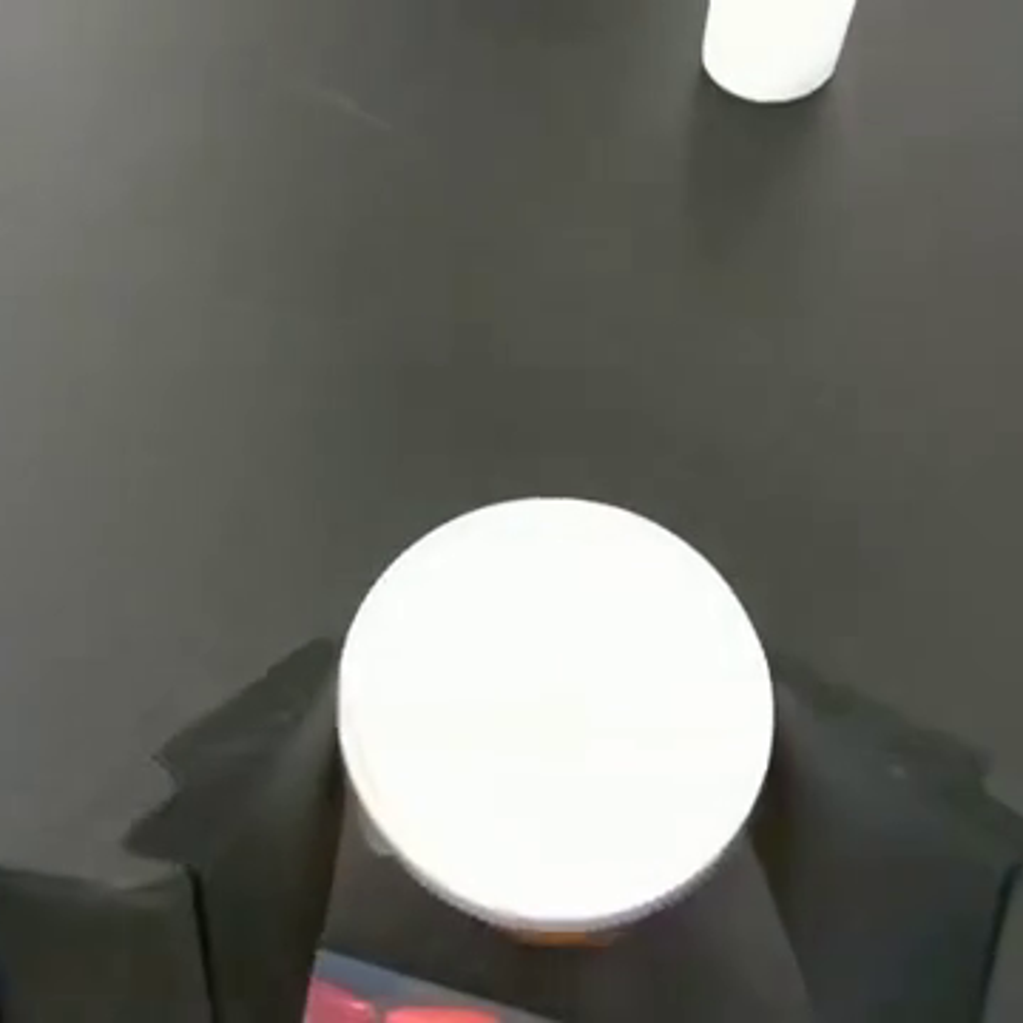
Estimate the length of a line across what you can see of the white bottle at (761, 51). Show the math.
Real size ~ 3.2 cm
Edges: (703, 51), (839, 51)
Size in pixels = 839 - 703 = 136 px
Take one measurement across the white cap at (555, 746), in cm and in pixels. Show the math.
Real size ~ 4.6 cm
Edges: (555, 501), (555, 930)
Size in pixels = 930 - 501 = 429 px
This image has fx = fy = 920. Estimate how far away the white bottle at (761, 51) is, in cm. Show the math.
Distance from the camera = focal length * real size / size in pixels = 920 * 3.2 / 136 = 21.6 cm
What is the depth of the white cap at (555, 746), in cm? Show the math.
Distance from the camera = focal length * real size / size in pixels = 920 * 4.6 / 429 = 9.9 cm
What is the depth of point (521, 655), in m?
0.098
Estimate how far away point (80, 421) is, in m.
0.198
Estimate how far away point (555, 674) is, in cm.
9.6
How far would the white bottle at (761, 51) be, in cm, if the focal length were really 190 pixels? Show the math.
Distance from the camera = focal length * real size / size in pixels = 190 * 3.2 / 136 = 4.5 cm
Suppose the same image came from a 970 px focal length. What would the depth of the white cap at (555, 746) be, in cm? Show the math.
Distance from the camera = focal length * real size / size in pixels = 970 * 4.6 / 429 = 10.4 cm
